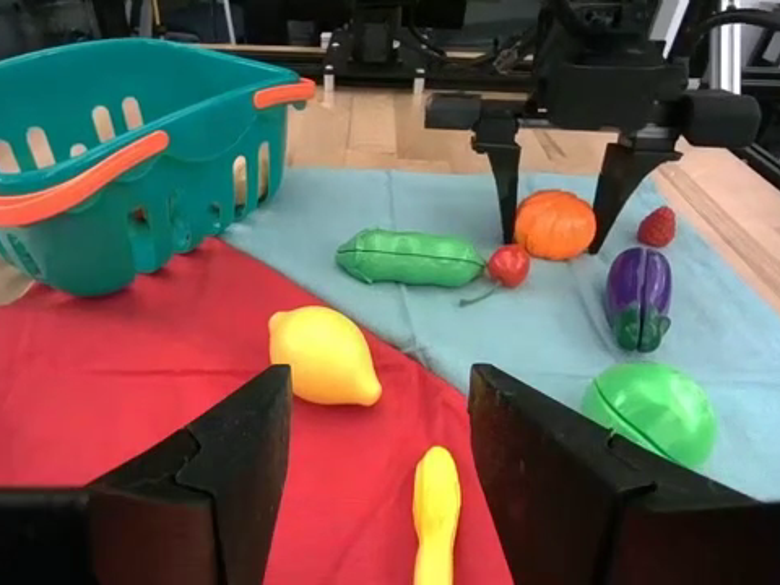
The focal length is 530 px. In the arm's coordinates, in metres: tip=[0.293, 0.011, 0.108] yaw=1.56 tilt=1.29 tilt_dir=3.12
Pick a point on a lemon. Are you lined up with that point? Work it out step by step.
Lemon: pixel (322, 356)
Where the gripper would land, going straight down: below the picture
Error right in the picture ~ -0.014 m
Error up in the picture ~ 0.097 m
Picture right, in the arm's axes = (cos(yaw), sin(yaw)) = (cos(1.56), sin(1.56)) = (0.011, 1.000)
Picture up, in the arm's axes = (-sin(yaw), cos(yaw)) = (-1.000, 0.011)
Move = error right * picture right + error up * picture up = -0.014 * (0.011, 1.000) + 0.097 * (-1.000, 0.011) = (-0.097, -0.013) m
Target = tip + move = (0.293, 0.011) + (-0.097, -0.013) = (0.196, -0.002) m
Distance to move = sqrt((-0.097)**2 + (-0.013)**2) = 0.098 m
Lined up (within 0.02 m)? 0.098 >= 0.02, so no
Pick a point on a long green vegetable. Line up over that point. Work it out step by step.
Long green vegetable: pixel (410, 257)
Where the gripper would land, going straight down: below the picture
Error right in the picture ~ 0.036 m
Error up in the picture ~ 0.190 m
Picture right, in the arm's axes = (cos(yaw), sin(yaw)) = (cos(1.56), sin(1.56)) = (0.011, 1.000)
Picture up, in the arm's axes = (-sin(yaw), cos(yaw)) = (-1.000, 0.011)
Move = error right * picture right + error up * picture up = 0.036 * (0.011, 1.000) + 0.190 * (-1.000, 0.011) = (-0.190, 0.038) m
Target = tip + move = (0.293, 0.011) + (-0.190, 0.038) = (0.103, 0.049) m
Distance to move = sqrt((-0.190)**2 + 0.038**2) = 0.194 m
Already lined up (within 0.02 m)? 0.194 >= 0.02, so no
